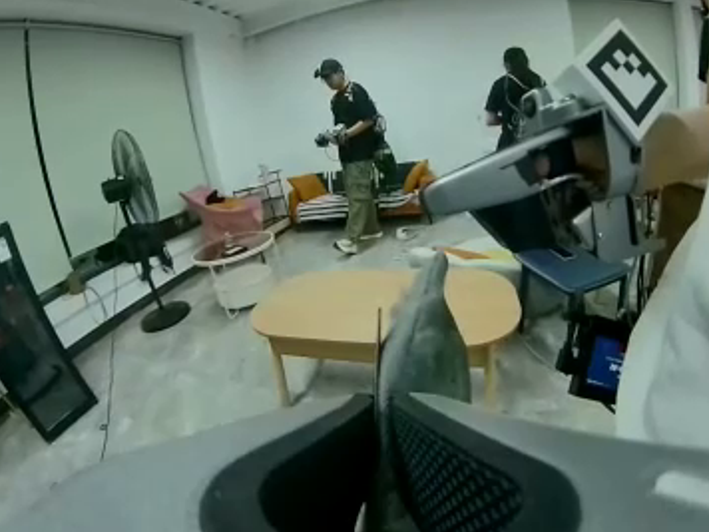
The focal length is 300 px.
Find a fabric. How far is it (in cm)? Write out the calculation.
Pixel: (361, 192)
Edge pixels: (359, 161), (363, 233)
Size in the image = √((363 - 359)² + (233 - 161)²) = 72 px
Actual size ≈ 70.9 cm
Distance = focal length × actual size / size in the image = 300 × 70.9 / 72 = 295.4 cm
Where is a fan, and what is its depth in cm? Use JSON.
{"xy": [130, 186], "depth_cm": 180.2}
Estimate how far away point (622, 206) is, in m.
0.192
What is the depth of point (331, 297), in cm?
122.1
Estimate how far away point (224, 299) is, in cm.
205.4
